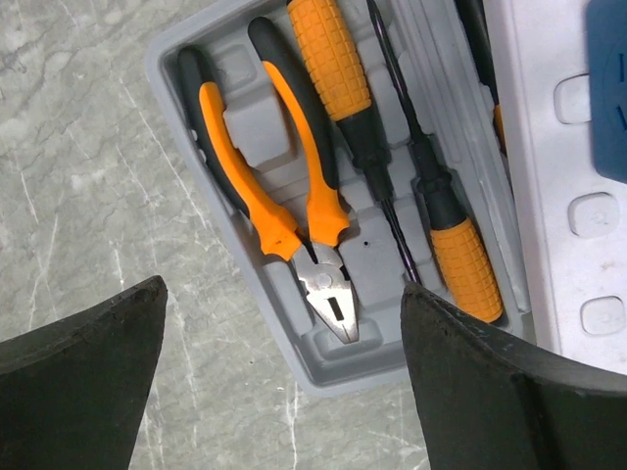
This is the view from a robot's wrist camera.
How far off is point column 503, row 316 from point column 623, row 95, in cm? approx. 11 centimeters
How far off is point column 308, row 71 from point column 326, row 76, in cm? approx. 1 centimeter
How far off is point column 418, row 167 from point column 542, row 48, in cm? approx. 7 centimeters
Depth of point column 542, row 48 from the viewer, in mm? approx. 142 millimeters
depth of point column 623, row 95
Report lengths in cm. approx. 13 centimeters
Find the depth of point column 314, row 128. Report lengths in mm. approx. 189 millimeters
